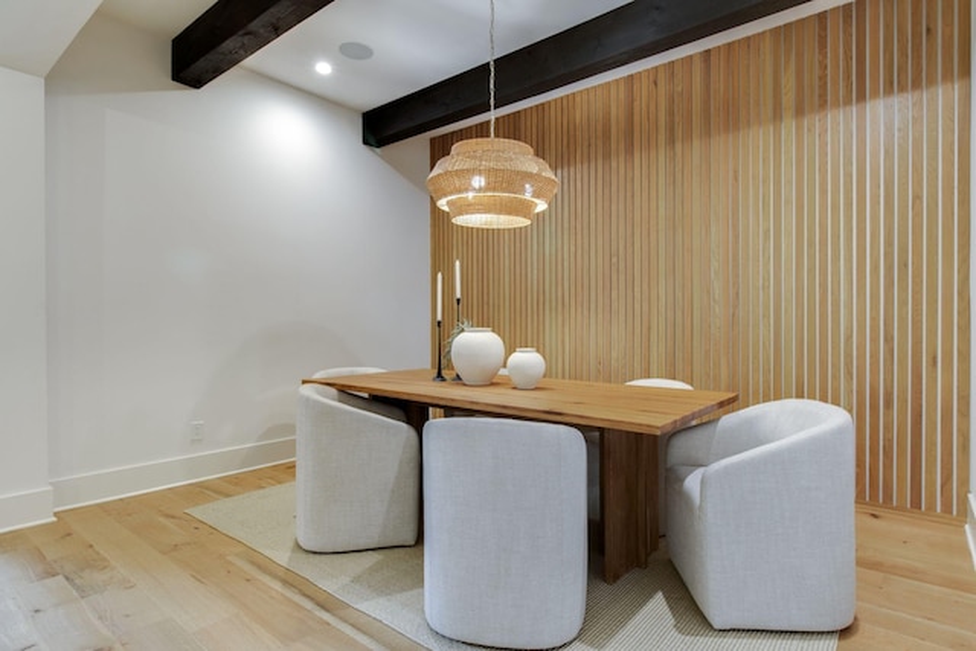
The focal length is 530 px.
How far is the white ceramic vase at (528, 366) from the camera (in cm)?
231.2
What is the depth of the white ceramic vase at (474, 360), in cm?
245.7
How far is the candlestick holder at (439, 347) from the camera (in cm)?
269.3
